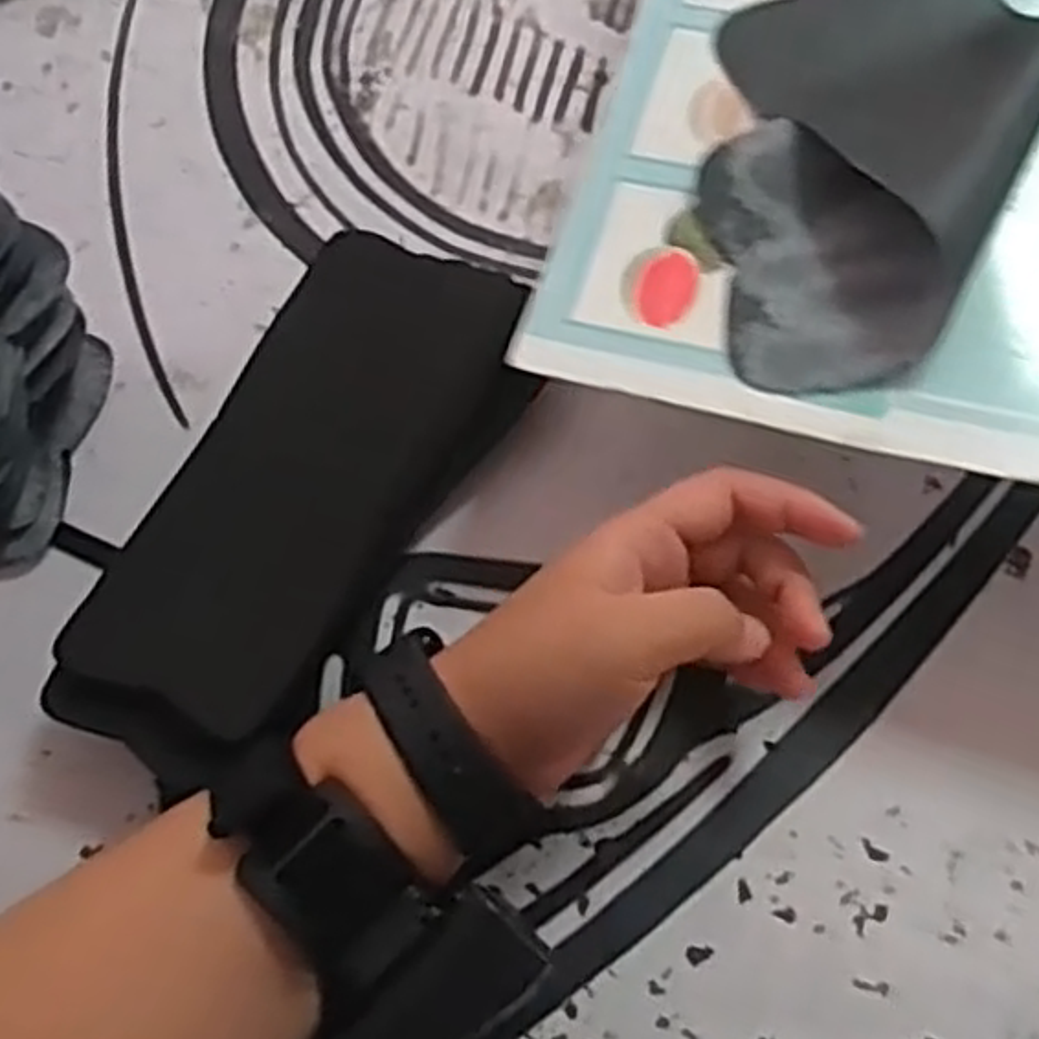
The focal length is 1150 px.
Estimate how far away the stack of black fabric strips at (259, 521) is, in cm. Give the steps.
Edges: (524, 286), (163, 802)
True size ≈ 22.5 cm
Size in pixels = √((524 - 163)² + (802 - 286)²) = 630 px
Distance from the camera = focal length · true size / size in pixels = 1150 · 22.5 / 630 = 41.1 cm
